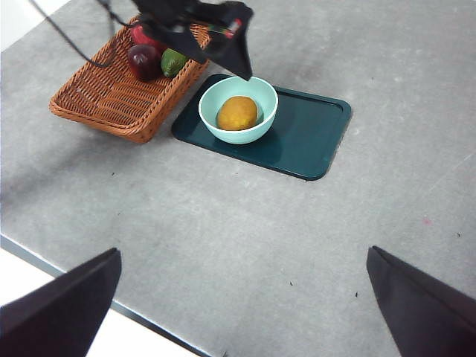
Would you need to slide right to line up with the orange fruit? Return a boolean. False
How much does the wrist need to advance for the fingertips to be even with the orange fruit? Roughly is fine. Tell me briefly. About 40 cm along the axis.
